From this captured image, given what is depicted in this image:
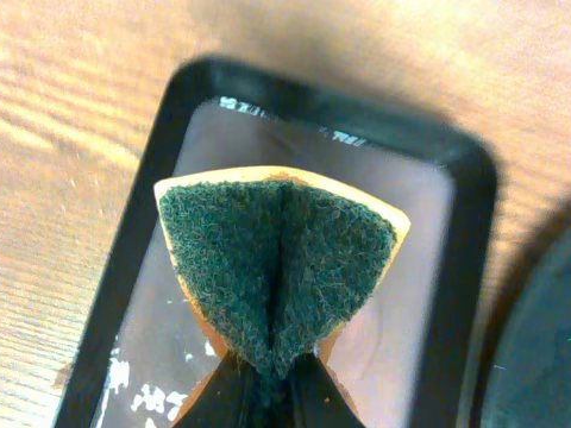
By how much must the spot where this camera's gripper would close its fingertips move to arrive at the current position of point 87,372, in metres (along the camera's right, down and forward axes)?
(-0.092, 0.043, 0.088)

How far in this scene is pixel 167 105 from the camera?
20.2cm

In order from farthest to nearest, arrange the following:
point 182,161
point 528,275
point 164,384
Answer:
1. point 528,275
2. point 182,161
3. point 164,384

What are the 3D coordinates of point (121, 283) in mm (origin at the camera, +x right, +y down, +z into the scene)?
(-86, 37, 199)

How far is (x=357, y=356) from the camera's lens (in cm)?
22.7

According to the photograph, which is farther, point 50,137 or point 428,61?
point 428,61

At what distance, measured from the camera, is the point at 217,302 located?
81 mm

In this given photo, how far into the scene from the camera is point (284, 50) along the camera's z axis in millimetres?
254

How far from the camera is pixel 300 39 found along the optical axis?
25.6 cm

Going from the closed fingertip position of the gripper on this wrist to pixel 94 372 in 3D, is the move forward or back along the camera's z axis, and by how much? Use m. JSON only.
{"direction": "forward", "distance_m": 0.095}

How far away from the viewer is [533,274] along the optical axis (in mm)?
253

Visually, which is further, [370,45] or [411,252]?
[370,45]

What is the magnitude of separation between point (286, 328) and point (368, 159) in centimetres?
18.4

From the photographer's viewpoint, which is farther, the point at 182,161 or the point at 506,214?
the point at 506,214

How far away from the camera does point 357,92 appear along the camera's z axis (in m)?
0.256

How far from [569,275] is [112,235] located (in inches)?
11.24

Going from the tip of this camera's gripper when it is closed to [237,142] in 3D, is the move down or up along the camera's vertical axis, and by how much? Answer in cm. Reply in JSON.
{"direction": "up", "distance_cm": 7.8}

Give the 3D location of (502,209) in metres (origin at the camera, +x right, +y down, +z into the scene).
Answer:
(0.142, -0.003, 0.258)

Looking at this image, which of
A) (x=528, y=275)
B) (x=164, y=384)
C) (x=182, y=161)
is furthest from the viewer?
(x=528, y=275)

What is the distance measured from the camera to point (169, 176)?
0.734ft

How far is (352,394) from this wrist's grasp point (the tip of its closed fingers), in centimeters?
15.3

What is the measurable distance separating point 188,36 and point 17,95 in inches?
4.33

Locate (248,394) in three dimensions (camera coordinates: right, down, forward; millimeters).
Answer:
(-7, 33, 69)

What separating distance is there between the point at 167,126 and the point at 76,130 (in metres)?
0.062

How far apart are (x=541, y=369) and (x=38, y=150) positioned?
0.331 m

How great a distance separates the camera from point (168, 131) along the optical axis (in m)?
0.214
